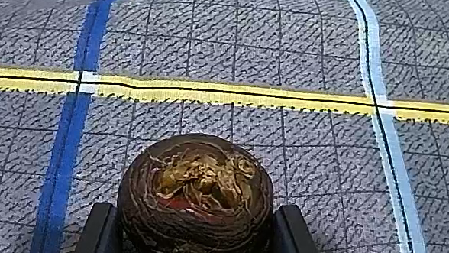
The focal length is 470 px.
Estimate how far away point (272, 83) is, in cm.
16.0
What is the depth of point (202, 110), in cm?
15.3
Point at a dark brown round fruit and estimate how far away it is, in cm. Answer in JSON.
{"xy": [194, 202], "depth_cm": 10.7}
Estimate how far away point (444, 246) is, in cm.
12.1
